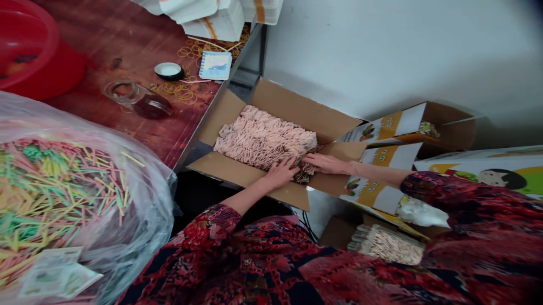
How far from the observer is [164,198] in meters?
0.313

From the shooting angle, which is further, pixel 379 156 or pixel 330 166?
pixel 379 156

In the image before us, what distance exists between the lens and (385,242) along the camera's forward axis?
658 mm

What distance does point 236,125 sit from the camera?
0.498m

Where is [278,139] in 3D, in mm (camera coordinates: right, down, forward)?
(42, -67, 517)

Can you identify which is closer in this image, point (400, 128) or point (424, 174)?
point (424, 174)

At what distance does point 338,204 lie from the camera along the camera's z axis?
1.074 metres

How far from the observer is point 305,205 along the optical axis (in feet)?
1.316

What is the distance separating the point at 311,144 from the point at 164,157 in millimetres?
499

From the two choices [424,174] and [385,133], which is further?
[385,133]

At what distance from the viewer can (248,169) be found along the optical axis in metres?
0.444

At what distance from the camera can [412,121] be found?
0.629 metres

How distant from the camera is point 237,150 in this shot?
474 mm

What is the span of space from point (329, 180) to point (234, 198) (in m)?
0.291

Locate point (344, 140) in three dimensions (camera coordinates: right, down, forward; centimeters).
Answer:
(65.2, -13.3, 111.4)

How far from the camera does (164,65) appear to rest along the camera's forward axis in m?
0.341

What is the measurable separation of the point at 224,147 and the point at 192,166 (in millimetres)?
146

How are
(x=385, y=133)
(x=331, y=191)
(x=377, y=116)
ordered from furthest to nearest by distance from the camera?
(x=377, y=116)
(x=385, y=133)
(x=331, y=191)

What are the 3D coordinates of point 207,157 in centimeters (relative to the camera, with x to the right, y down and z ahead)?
(-19.2, 2.4, 42.1)

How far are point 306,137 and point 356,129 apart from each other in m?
0.764

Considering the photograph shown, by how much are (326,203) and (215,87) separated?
1173mm

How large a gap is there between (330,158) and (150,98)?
0.492 m

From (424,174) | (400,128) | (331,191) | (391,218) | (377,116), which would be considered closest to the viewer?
(424,174)
